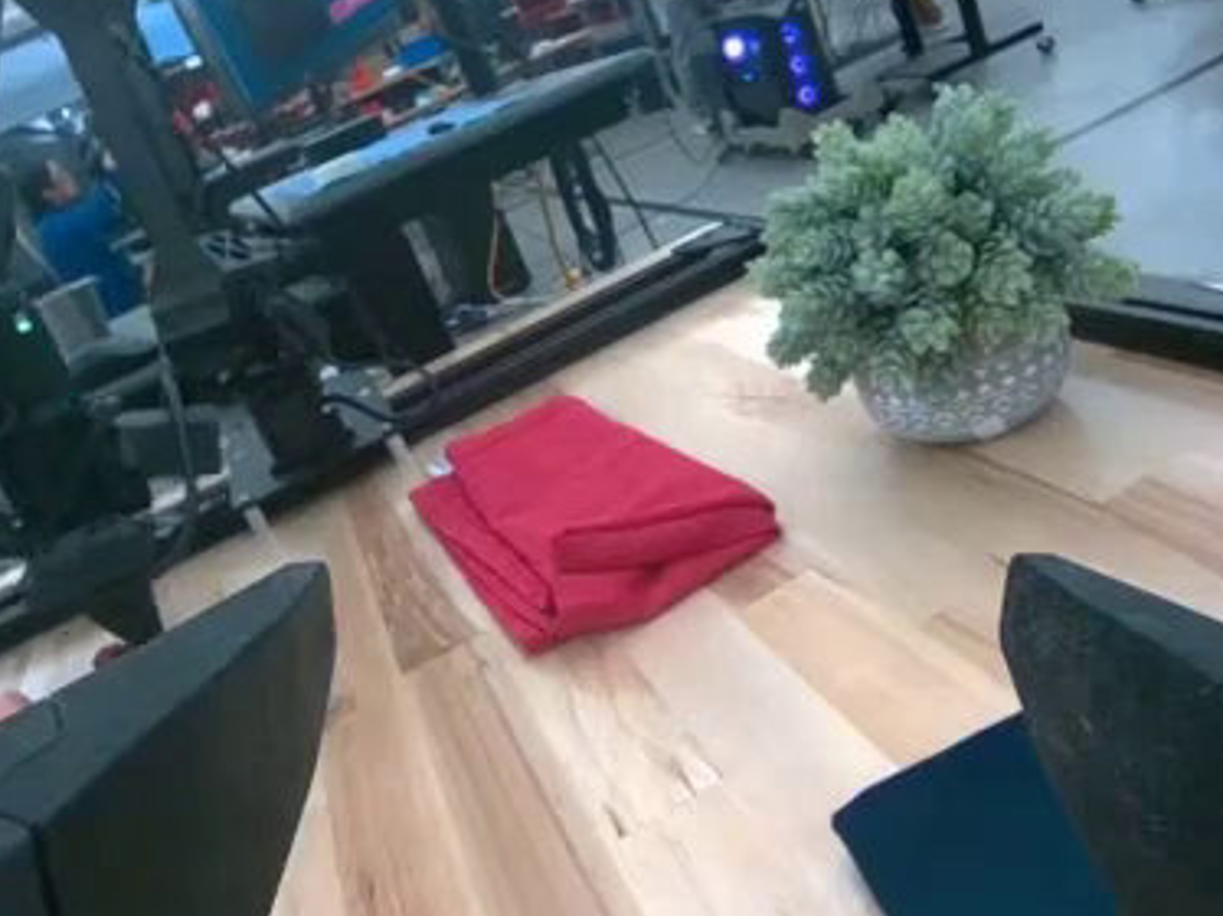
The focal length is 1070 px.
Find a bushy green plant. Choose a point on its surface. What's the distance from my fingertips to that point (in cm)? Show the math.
Where the fingertips would meet: pixel (671, 594), depth: about 10.9 cm
Bushy green plant: pixel (927, 266), depth: about 40.1 cm
Ahead = object depth - fingertip depth = 40.1 - 10.9 = 29.2 cm
Right of the fingertips: about 12.5 cm
Down from the fingertips: about -7.4 cm
Distance = sqrt(ahead^2 + right^2 + down^2) = sqrt(29.2^2 + 12.5^2 + (-7.4)^2) = 32.6 cm
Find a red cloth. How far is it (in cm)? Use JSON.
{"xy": [560, 574], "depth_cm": 45.9}
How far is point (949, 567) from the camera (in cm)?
40.1
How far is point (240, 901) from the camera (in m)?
0.08
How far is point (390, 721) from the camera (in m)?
0.46
